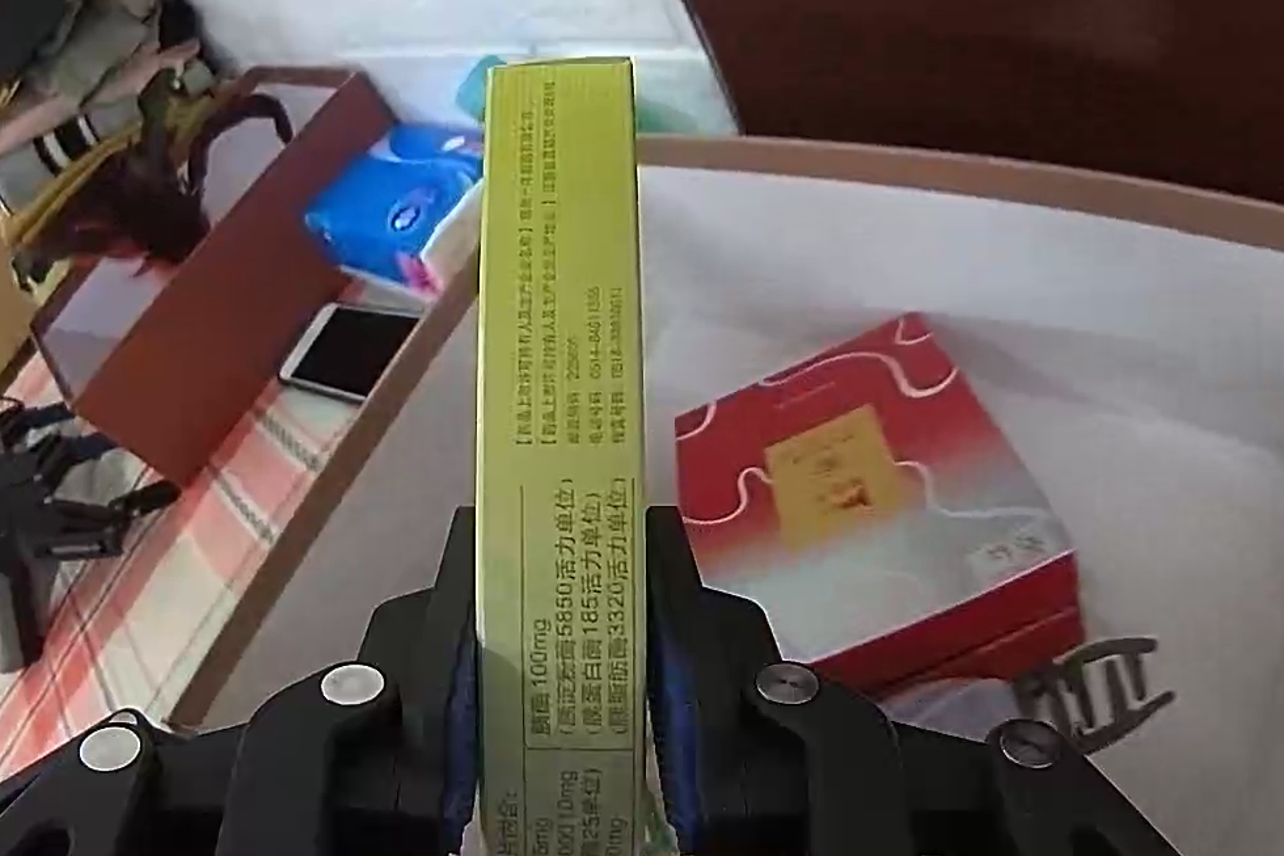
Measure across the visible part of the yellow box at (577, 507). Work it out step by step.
Real size ≈ 2.0 cm
Endpoints: (478, 507), (644, 507)
Apparent size = 644 − 478 = 166 px
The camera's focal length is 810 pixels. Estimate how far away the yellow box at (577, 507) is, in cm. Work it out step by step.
Distance from the camera = focal length × real size / apparent size = 810 × 2.0 / 166 = 9.8 cm
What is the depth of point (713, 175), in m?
0.277
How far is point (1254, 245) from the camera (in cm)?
15.3
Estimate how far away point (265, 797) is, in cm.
6.1
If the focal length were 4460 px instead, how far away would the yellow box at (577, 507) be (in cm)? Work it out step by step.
Distance from the camera = focal length × real size / apparent size = 4460 × 2.0 / 166 = 53.7 cm
